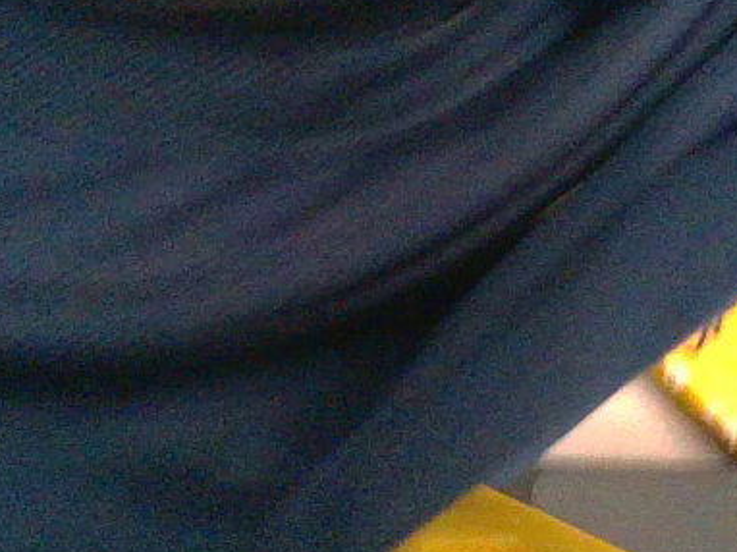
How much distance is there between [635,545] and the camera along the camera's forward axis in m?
0.164

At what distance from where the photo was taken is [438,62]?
106 millimetres

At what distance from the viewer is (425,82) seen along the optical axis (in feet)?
0.349

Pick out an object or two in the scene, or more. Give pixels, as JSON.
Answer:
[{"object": "navy fabric", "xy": [228, 145]}]

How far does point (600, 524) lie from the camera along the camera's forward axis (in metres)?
0.166

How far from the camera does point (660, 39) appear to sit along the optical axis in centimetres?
10.2

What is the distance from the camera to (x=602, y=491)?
0.561ft

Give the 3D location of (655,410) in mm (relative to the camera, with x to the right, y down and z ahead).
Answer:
(68, 31, 182)

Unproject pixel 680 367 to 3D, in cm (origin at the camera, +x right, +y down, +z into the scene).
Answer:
(7.2, 2.1, 17.6)

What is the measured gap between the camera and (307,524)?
77 millimetres

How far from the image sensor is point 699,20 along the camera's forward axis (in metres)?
0.102
